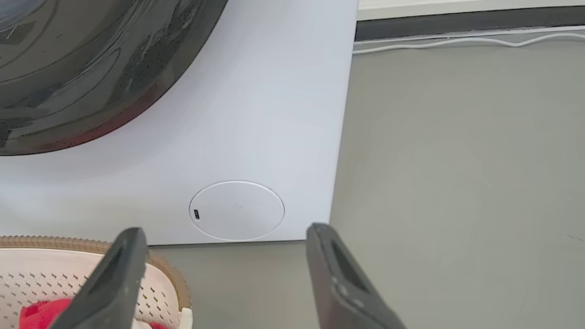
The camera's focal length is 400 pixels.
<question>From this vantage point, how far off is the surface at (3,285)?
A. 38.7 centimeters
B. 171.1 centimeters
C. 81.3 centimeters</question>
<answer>A. 38.7 centimeters</answer>
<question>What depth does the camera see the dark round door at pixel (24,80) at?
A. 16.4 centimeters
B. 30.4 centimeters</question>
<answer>B. 30.4 centimeters</answer>
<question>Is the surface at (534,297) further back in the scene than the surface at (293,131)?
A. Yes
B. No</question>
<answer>A. Yes</answer>
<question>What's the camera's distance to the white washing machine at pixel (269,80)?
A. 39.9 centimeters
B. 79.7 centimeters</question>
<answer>A. 39.9 centimeters</answer>
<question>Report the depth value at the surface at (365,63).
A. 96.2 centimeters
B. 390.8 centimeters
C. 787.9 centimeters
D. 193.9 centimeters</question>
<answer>A. 96.2 centimeters</answer>
